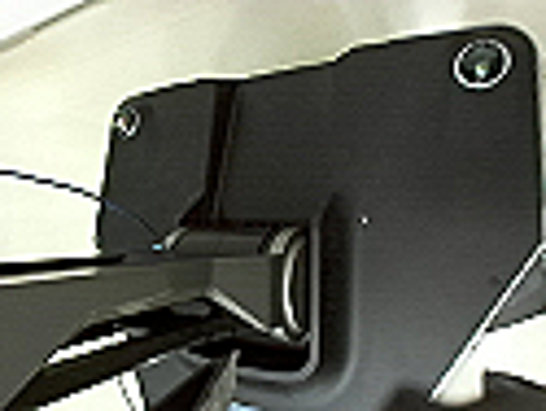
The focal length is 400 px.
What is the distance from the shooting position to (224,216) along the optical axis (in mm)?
587

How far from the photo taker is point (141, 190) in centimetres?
64.0

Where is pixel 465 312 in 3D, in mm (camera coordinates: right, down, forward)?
(193, 107, 384)

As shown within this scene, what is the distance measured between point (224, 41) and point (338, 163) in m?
0.586

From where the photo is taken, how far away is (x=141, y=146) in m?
0.658

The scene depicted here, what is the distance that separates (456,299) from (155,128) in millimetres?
507

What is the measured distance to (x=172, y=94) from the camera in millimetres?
644

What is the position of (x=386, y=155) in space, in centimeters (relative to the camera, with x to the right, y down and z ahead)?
(13.1, -5.8, 44.6)

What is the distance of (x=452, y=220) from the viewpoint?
1.335 feet

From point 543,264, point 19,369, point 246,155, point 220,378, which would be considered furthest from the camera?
point 246,155

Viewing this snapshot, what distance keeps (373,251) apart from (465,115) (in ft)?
0.583

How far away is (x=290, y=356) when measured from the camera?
0.459 m

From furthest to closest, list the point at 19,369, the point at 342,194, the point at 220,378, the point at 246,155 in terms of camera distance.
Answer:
1. the point at 246,155
2. the point at 342,194
3. the point at 19,369
4. the point at 220,378

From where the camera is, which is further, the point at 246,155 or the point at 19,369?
the point at 246,155

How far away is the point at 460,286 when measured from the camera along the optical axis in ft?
1.283

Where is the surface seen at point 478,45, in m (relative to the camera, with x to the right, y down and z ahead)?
(0.219, -0.171, 0.408)

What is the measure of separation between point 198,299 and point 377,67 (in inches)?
13.11

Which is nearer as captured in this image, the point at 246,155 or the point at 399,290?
the point at 399,290

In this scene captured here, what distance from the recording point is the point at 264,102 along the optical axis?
1.985 feet

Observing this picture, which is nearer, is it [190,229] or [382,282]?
[382,282]

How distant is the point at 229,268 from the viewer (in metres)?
0.350

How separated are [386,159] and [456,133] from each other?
0.079 meters

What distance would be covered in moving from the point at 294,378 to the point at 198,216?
26.2cm
